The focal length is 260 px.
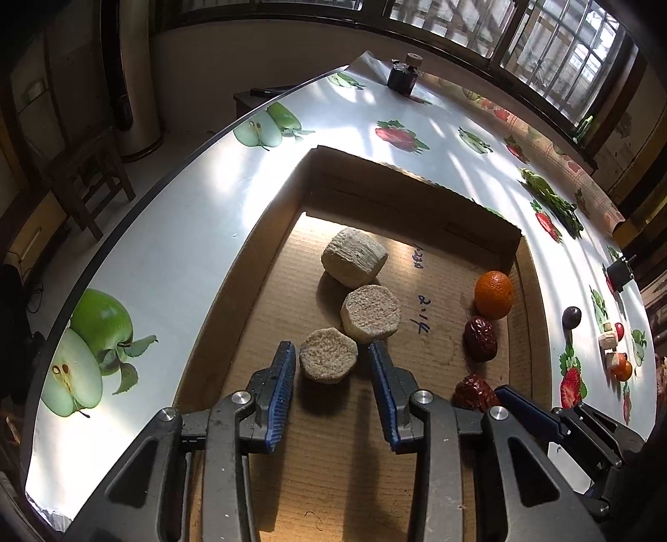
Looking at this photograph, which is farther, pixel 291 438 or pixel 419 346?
pixel 419 346

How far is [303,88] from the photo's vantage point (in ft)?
0.875

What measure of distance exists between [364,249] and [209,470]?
0.407 ft

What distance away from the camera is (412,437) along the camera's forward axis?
2.49 inches

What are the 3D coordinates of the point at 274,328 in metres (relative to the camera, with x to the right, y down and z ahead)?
(-0.033, 0.027, 0.140)

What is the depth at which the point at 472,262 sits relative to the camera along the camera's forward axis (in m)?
0.195

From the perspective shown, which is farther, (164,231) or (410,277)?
(410,277)

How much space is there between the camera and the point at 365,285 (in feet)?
0.450

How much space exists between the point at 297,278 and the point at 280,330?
0.036 m

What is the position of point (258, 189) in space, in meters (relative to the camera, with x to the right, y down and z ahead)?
(-0.059, -0.072, 0.188)

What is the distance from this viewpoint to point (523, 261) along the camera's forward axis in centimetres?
17.7

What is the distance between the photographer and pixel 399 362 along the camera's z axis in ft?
0.464

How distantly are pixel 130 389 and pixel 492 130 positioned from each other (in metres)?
0.712

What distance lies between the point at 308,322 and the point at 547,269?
11.24 inches

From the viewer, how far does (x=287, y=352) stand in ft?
0.358

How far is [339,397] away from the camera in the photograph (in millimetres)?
127

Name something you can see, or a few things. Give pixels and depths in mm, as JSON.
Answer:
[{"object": "counter", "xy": [176, 257], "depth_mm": 141}]

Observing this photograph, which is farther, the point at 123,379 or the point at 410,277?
the point at 410,277
